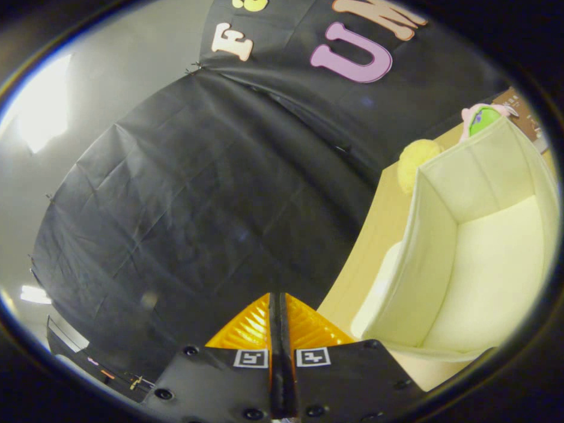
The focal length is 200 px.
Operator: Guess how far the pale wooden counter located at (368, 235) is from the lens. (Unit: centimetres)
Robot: About 58.7 cm
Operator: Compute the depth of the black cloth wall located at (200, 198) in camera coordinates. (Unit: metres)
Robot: About 0.677 m
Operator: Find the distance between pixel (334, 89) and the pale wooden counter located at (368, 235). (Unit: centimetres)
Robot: About 72.6 cm
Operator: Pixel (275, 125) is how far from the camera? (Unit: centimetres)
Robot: About 84.7 cm
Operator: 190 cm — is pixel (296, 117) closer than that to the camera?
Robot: Yes
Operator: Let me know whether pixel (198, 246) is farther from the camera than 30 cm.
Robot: Yes
